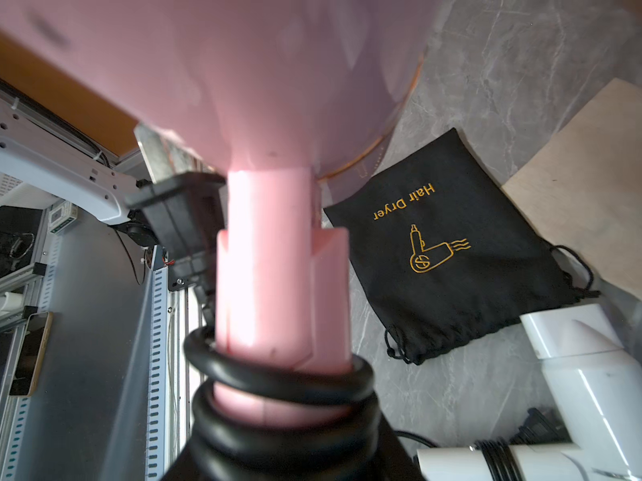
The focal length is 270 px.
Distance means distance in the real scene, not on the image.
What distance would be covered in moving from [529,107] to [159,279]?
2.175ft

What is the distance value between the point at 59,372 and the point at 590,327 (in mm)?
850

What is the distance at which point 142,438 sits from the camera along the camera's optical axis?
419mm

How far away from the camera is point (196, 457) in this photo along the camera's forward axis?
0.180ft

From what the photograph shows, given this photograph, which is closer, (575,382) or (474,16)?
(575,382)

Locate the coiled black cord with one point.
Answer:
[283, 382]

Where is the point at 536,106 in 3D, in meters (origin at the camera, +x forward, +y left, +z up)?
(0.398, -0.291, 0.171)

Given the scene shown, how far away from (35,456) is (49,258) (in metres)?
0.423

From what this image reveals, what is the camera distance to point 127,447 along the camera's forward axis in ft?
1.380

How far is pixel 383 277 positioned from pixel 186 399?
357 mm

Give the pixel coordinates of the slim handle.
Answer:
(271,270)

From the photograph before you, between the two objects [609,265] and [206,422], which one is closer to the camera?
[206,422]

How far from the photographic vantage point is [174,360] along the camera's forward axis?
444mm

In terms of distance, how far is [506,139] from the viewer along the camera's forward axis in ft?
1.300

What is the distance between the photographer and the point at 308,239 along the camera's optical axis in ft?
0.204

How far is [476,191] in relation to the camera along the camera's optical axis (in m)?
0.374

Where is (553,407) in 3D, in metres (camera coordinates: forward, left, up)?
(0.300, -0.230, -0.156)

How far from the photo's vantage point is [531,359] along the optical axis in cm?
31.7

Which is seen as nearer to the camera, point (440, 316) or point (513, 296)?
point (513, 296)
